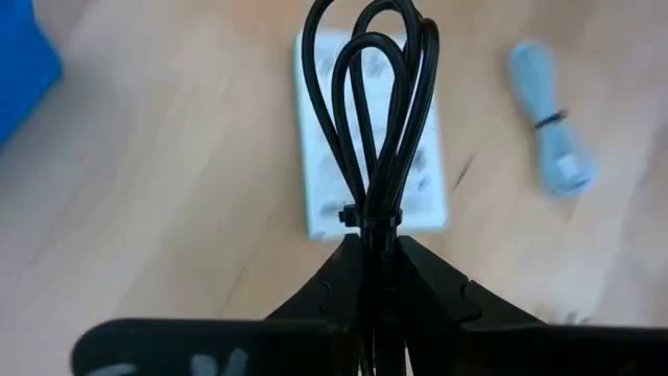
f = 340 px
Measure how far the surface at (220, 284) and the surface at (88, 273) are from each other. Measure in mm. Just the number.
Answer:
65
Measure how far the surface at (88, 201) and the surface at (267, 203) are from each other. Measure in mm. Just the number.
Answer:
92
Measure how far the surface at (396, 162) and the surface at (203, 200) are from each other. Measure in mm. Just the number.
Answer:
131
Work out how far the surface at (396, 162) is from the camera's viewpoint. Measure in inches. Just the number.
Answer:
3.6
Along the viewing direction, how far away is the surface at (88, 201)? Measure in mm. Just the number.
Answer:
174
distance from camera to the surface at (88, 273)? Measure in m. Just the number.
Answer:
0.170
